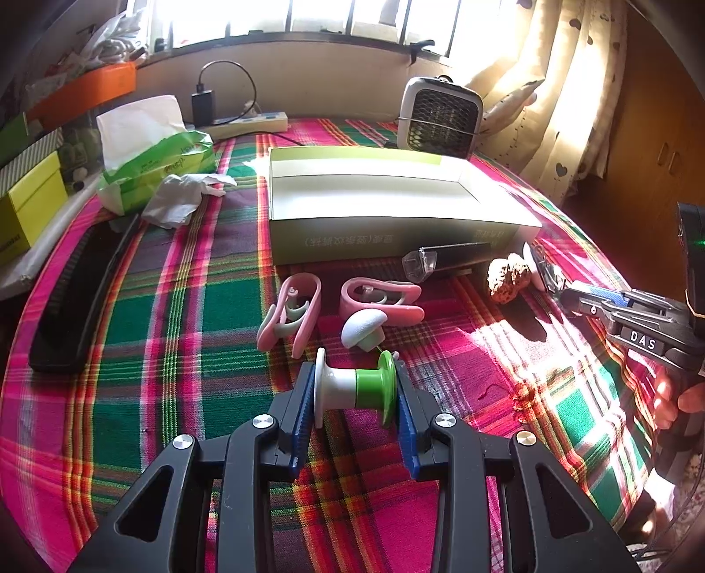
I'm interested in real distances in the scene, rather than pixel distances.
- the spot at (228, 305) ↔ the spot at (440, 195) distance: 0.251 m
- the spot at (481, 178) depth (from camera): 0.275 m
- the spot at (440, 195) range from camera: 0.282 m
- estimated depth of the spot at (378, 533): 0.083 m
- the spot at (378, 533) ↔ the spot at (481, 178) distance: 0.342 m
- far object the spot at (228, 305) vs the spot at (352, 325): The spot at (228, 305)
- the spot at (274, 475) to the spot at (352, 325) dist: 0.080 m
